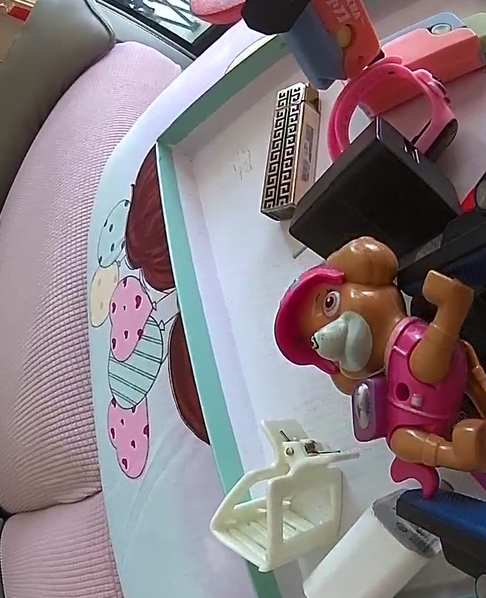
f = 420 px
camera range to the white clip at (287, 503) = 13.9 centimetres
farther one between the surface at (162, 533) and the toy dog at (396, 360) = The surface at (162, 533)
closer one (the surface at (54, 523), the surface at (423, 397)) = The surface at (423, 397)
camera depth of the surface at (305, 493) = 14.2 centimetres
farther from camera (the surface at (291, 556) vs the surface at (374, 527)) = The surface at (291, 556)
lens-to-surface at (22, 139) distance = 80.3 centimetres
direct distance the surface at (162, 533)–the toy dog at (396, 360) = 20.9 centimetres
